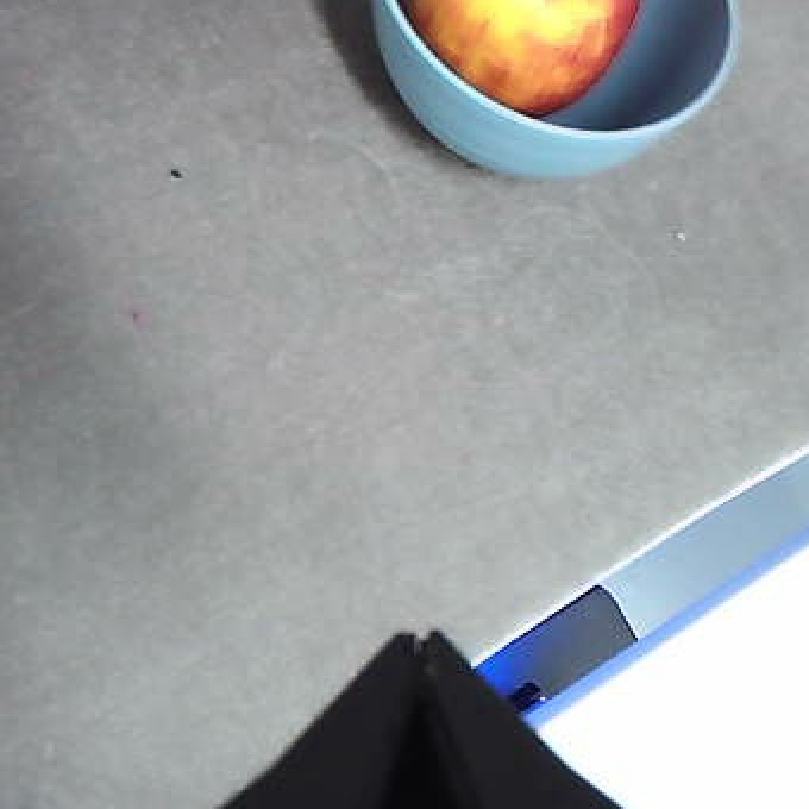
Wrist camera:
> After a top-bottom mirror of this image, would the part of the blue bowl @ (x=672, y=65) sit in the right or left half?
Right.
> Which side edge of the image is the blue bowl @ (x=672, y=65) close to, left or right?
Right.
